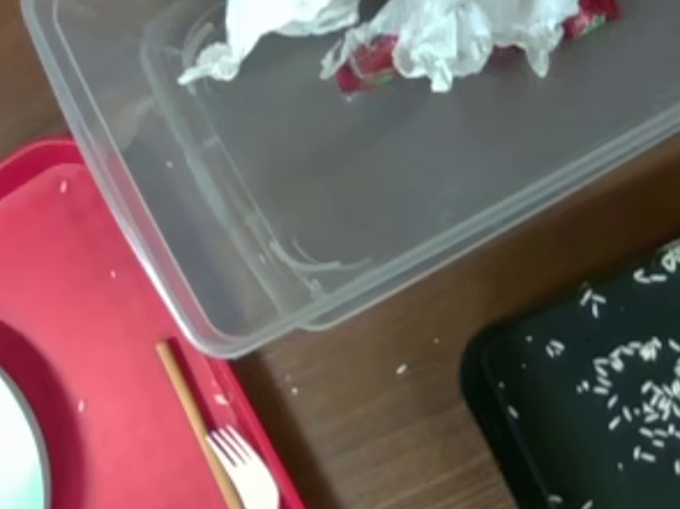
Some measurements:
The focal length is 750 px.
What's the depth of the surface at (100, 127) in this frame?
12.1 inches
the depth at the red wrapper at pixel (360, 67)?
13.9 inches
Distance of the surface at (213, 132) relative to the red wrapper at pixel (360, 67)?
3.7 inches
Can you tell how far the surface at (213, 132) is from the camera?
15.7 inches
